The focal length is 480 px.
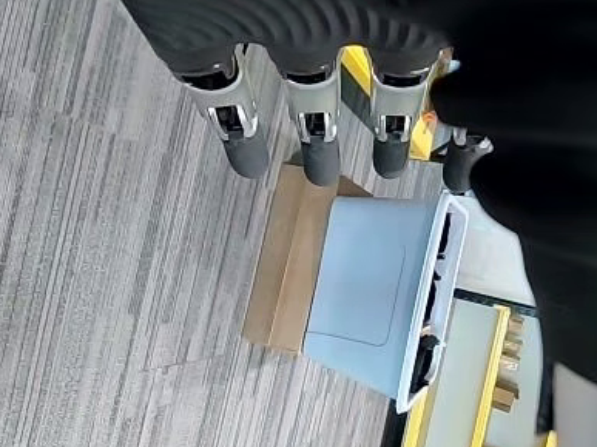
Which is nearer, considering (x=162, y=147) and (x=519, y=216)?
(x=519, y=216)

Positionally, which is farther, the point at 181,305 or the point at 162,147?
the point at 181,305

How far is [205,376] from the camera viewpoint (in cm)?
96.9

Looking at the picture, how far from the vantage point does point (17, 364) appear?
2.140 feet

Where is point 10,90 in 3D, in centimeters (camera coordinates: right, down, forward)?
(-31.7, -14.5, 59.2)

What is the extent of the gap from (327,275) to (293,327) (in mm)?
133

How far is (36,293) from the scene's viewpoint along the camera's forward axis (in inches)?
25.86

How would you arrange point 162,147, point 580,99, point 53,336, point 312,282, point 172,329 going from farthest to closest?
1. point 312,282
2. point 172,329
3. point 162,147
4. point 53,336
5. point 580,99

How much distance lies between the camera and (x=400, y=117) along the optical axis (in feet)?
0.53

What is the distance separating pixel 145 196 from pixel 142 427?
16.22 inches

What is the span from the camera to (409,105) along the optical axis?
0.15 metres

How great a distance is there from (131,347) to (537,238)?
32.52 inches

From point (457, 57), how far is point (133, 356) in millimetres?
834

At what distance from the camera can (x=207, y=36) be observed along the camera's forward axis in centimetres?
9.7

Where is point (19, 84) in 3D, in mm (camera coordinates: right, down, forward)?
(-310, -153, 598)

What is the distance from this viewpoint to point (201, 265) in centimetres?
89.8

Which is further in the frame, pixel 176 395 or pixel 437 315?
pixel 437 315

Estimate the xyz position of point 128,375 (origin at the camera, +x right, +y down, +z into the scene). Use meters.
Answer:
(-0.277, 0.252, 0.806)

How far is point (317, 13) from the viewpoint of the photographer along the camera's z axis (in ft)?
0.28

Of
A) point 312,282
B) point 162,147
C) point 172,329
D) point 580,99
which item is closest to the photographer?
point 580,99

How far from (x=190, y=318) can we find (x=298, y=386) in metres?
0.53

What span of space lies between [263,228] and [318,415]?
0.73 m

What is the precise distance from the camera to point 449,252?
1.03 meters
